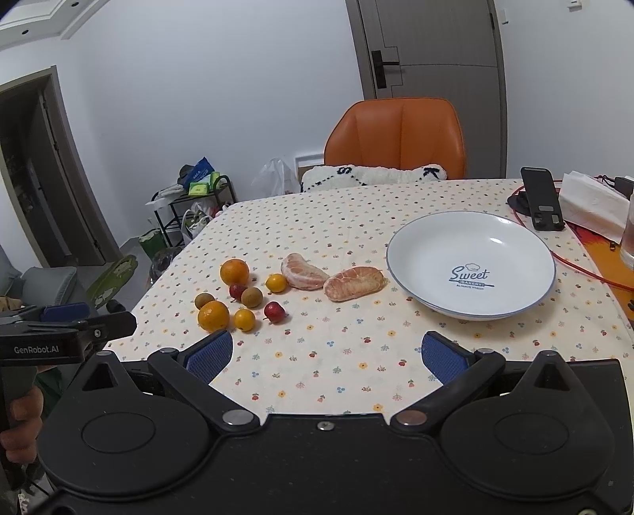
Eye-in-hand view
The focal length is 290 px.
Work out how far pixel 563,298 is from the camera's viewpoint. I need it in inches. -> 10.3
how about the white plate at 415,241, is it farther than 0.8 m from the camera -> No.
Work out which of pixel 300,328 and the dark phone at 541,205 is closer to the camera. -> pixel 300,328
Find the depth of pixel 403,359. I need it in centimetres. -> 26.0
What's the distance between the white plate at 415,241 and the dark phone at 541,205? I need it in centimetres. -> 24.3
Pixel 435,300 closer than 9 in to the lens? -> No.
